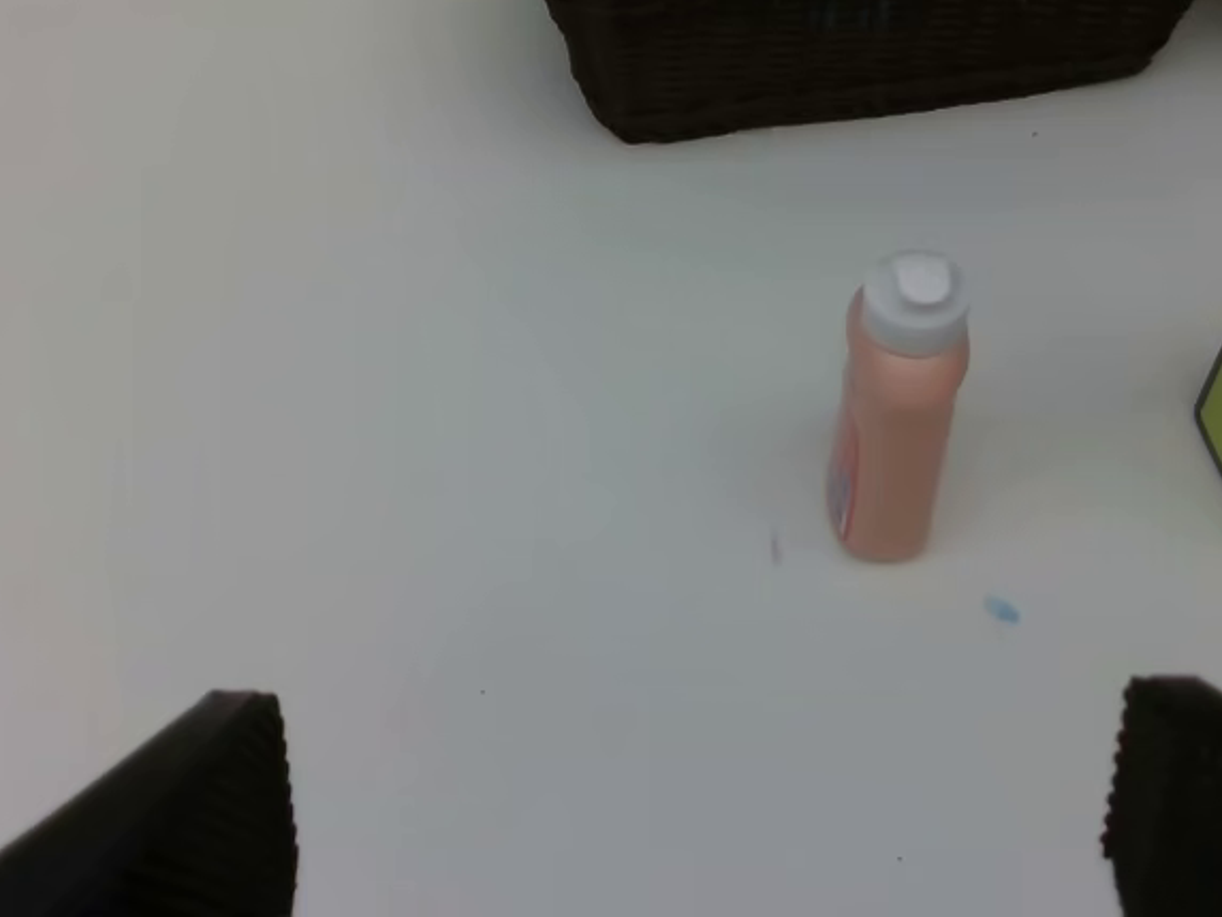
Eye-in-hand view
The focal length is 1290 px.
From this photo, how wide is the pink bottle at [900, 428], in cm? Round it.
3 centimeters.

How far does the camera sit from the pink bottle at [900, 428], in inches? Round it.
14 inches.

